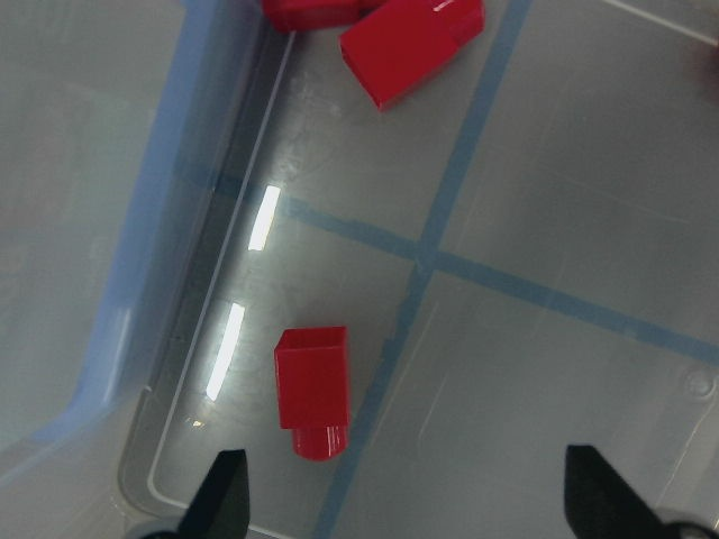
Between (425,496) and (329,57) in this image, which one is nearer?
(329,57)

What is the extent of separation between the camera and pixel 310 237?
0.250 meters

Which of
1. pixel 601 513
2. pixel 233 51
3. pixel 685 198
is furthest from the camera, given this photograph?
pixel 685 198

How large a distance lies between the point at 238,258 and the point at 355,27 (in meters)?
0.117

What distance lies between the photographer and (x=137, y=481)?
27.2 centimetres

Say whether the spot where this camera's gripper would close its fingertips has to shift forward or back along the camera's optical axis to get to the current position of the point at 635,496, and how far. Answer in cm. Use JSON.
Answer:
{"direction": "back", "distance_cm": 4.4}

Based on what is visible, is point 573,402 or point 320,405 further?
point 573,402

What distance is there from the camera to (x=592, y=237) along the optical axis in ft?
0.815

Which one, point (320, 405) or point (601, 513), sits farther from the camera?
point (320, 405)

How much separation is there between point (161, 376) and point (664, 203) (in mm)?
259

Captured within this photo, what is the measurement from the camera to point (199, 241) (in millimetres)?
251

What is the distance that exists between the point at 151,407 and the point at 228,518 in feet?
0.523

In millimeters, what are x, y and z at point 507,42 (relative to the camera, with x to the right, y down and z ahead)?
(65, -103, 234)

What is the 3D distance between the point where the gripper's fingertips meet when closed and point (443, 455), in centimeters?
11.7

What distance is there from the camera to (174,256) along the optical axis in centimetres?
24.5

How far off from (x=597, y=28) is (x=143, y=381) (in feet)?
0.890

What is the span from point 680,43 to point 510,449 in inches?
8.19

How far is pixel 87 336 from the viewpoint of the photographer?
0.621 feet

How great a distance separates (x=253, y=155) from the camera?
244mm

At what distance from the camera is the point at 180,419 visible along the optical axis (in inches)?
10.47

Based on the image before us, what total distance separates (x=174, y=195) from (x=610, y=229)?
0.200m

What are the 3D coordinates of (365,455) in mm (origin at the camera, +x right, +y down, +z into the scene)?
(2, 95, 268)

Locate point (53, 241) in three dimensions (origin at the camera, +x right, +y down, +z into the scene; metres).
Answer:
(-0.089, -0.009, 0.150)

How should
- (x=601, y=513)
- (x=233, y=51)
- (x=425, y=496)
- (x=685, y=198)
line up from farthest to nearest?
(x=425, y=496), (x=685, y=198), (x=233, y=51), (x=601, y=513)

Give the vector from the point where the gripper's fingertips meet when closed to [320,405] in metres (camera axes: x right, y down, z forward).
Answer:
(-0.030, 0.000, 0.064)

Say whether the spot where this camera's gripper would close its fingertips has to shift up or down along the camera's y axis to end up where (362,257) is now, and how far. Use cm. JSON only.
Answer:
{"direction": "up", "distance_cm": 6.4}

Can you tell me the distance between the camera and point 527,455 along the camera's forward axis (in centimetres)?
26.8
